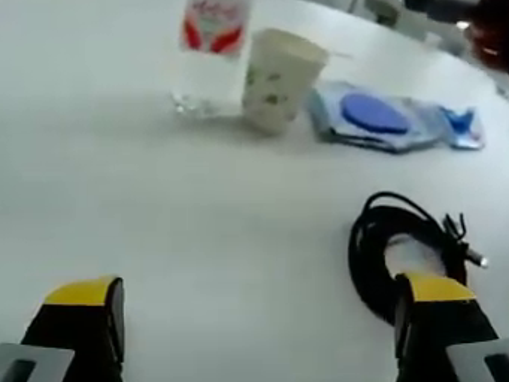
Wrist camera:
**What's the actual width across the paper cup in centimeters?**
5.8 cm

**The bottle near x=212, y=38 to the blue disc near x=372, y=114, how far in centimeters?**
22.9 cm

